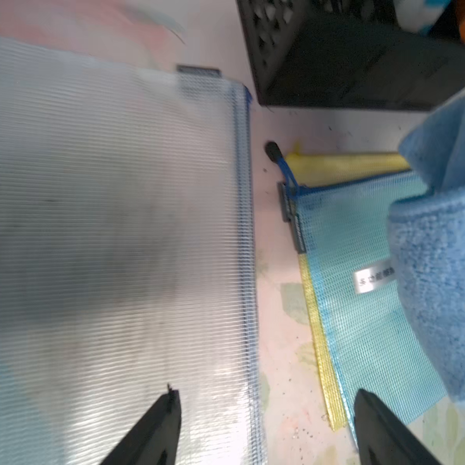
The left-right offset of the yellow bag at (345,165) with respect to the end effector is 3 in right.
Seen from the hand camera, aiming at the yellow bag at (345,165) calls for a shift up.
Projected onto the approach axis, the distance from the fingertips to the yellow bag at (345,165) comes to 8 in.
